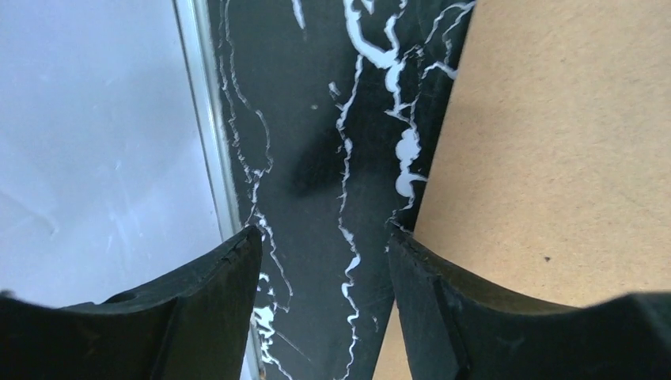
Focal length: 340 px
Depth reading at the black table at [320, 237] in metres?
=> 0.165 m
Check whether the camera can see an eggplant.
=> No
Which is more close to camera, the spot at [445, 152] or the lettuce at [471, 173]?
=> Can't see any lettuce
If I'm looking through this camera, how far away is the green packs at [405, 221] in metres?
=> Not visible
